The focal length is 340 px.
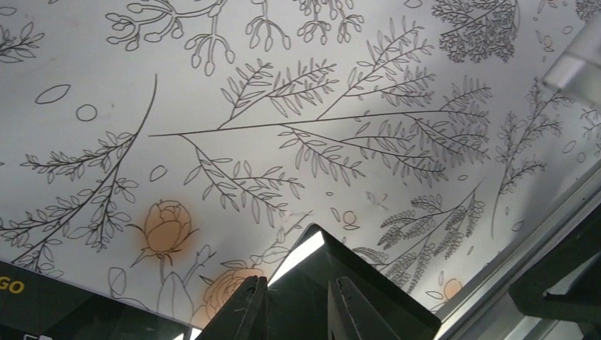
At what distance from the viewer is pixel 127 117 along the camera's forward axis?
0.117 m

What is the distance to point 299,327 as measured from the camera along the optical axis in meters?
0.137

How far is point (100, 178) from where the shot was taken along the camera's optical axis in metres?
0.114

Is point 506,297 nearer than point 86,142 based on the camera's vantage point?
No

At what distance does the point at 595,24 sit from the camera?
10.0 cm

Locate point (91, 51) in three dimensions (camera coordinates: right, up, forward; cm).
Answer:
(-7.1, 4.0, 11.3)

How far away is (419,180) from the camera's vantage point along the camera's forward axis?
0.156 meters

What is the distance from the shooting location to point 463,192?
0.165 m

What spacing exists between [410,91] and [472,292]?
10.4 centimetres

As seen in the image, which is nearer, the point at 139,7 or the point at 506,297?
the point at 139,7

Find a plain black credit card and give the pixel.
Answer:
(367, 295)

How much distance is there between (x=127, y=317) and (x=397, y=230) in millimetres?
114

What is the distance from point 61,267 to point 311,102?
10.8cm

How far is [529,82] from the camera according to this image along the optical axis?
0.582 ft

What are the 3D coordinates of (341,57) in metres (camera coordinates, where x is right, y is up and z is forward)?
(0.017, 0.047, 0.143)

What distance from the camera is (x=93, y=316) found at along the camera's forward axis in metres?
0.114

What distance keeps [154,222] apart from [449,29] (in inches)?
6.10

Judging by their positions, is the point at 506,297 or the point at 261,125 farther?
the point at 506,297
